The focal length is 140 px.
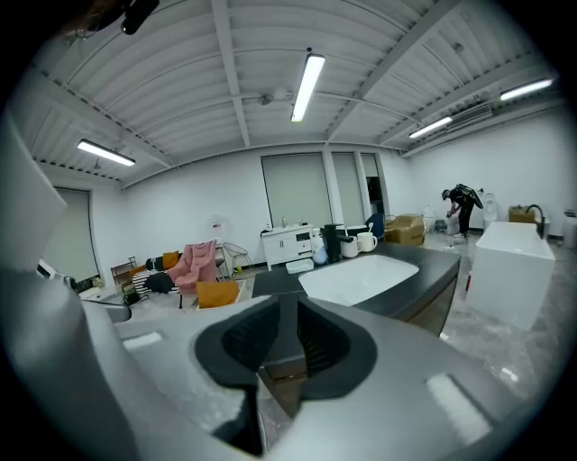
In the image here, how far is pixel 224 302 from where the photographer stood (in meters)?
1.282

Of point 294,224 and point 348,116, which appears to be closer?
point 348,116

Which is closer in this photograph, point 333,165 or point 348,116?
point 348,116

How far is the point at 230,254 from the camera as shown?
8.314 ft

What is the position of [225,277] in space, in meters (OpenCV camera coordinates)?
(-1.333, 1.028, 2.624)

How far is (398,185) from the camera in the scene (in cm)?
360.9

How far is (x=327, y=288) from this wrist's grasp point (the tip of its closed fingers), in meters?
0.410

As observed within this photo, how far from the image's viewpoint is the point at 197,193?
9.112 feet

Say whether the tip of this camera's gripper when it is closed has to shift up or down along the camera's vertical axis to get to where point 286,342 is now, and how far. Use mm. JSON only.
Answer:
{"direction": "down", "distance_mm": 205}

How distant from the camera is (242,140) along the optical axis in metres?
2.679

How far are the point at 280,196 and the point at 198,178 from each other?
204.1cm

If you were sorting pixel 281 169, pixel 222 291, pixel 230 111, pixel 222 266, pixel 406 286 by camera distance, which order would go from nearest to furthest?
pixel 406 286
pixel 222 291
pixel 230 111
pixel 222 266
pixel 281 169

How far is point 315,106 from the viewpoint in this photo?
1961 millimetres

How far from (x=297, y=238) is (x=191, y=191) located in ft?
8.888

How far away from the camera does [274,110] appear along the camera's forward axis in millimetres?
1952

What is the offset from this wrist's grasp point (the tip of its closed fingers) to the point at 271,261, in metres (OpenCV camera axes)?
(-0.336, 0.594, 2.541)

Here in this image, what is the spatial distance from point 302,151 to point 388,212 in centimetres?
315.2

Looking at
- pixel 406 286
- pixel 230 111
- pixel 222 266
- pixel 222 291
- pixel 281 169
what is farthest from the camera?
pixel 281 169

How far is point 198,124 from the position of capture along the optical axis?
1788 millimetres

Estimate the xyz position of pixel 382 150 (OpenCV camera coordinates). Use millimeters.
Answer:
(3016, -2531, 3492)

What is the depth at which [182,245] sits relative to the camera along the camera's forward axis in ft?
8.973

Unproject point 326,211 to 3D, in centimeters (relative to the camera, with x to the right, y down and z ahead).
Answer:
(99.3, -47.6, 346.8)

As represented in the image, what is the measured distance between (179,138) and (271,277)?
3.154 metres

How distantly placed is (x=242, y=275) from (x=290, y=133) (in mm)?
3389

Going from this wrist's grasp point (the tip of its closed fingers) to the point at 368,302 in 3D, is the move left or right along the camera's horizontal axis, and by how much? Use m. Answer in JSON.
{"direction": "right", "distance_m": 0.229}

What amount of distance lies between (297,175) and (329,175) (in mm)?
822

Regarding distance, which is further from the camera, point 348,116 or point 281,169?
point 281,169
